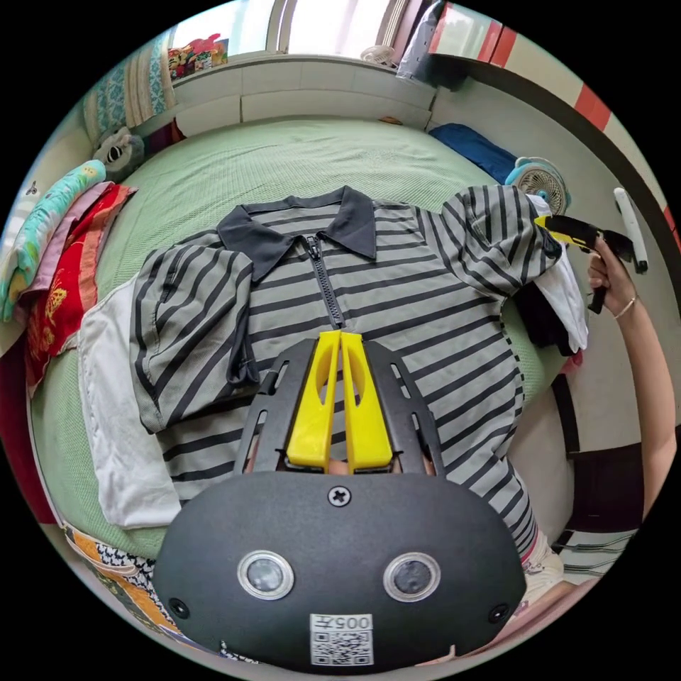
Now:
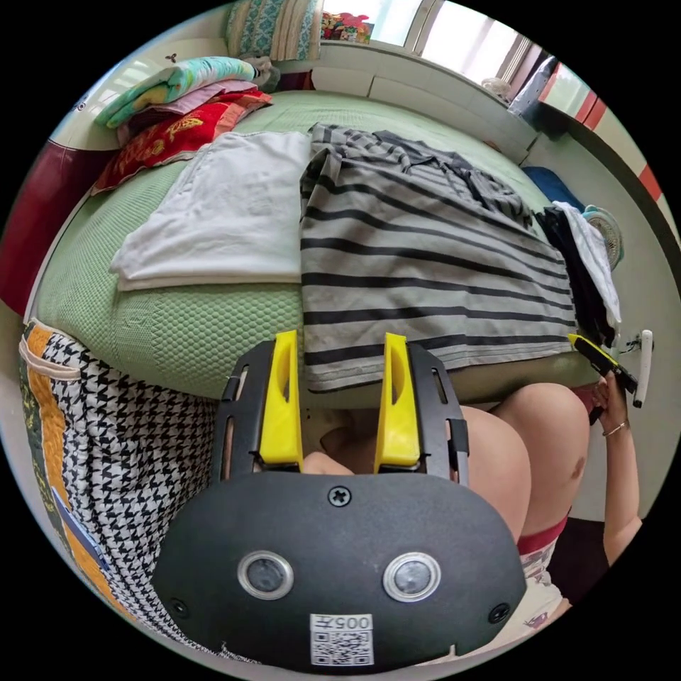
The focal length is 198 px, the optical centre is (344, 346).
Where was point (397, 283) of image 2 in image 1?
hidden
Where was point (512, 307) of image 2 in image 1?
hidden
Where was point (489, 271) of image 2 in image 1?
hidden
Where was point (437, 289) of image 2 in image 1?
hidden
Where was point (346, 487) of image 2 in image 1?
on the gripper
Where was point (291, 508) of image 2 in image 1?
on the gripper
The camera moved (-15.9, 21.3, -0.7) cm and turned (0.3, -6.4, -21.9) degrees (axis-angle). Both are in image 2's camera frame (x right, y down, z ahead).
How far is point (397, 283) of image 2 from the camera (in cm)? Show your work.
In image 1: hidden, so can't triangulate
Depth ≈ 20.3 cm
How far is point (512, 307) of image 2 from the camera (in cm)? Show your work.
In image 1: hidden, so can't triangulate
Depth ≈ 22.3 cm
